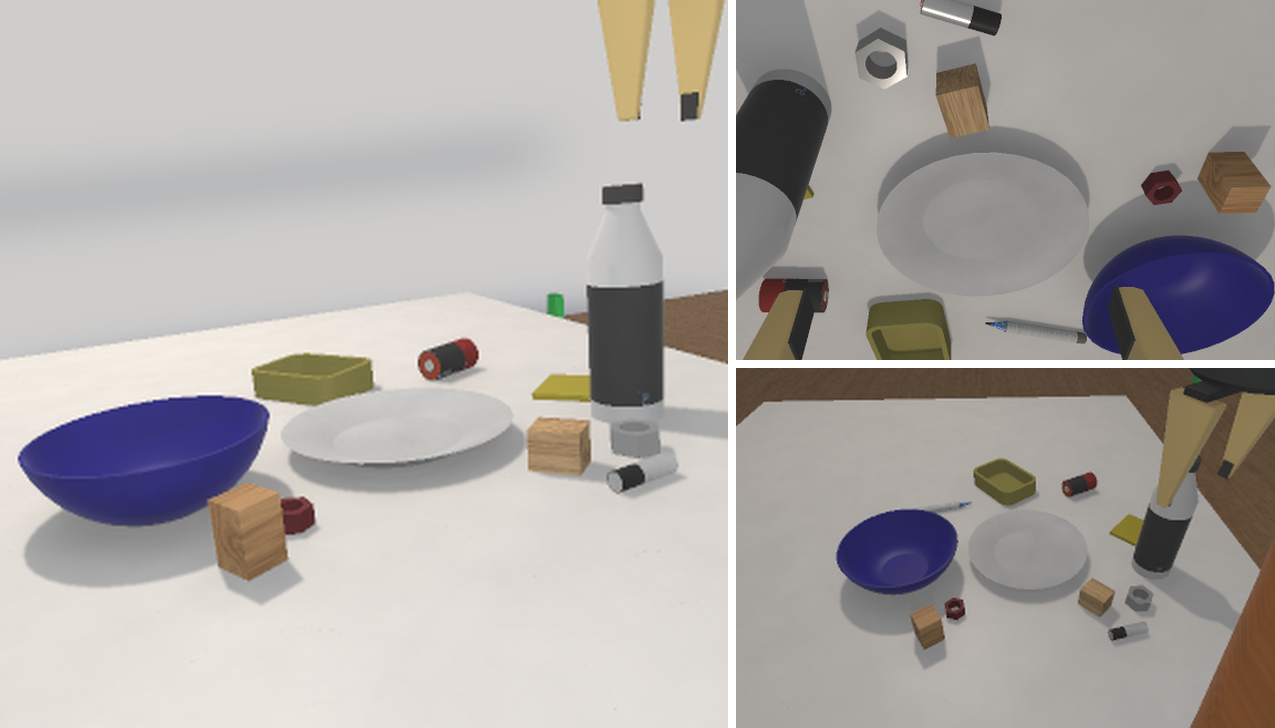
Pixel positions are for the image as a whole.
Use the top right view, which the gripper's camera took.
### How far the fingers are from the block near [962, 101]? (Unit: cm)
about 20.4 cm

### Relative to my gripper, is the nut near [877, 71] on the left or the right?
left

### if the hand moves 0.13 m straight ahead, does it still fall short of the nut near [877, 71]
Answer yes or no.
yes

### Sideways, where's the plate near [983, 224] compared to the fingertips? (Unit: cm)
right: 2.6 cm

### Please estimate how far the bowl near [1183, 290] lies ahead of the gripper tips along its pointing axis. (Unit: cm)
about 22.6 cm

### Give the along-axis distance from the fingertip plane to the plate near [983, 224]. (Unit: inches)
about 8.9 in

